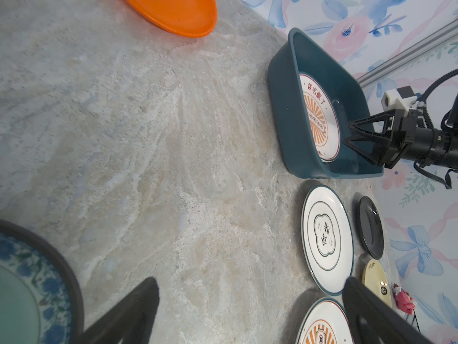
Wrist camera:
If a grasp were aimed at the exact centre of this view, on which side of the gripper would the white sunburst plate at pixel (325, 127) be, left or right?
(A) right
(B) left
(A)
If this photo were printed and then turned round through a half circle, which side would the dark teal plastic bin at pixel (321, 67) be on, left or right?
(A) left
(B) right
(A)
Is less or more of the white sunburst plate at pixel (325, 127) found on the photo's right half than on its left half?
(A) less
(B) more
(B)
For someone facing the lens head-on, which arm, left or right, could reach the dark teal plastic bin at pixel (321, 67) without crossing their body?
(A) left
(B) right
(A)
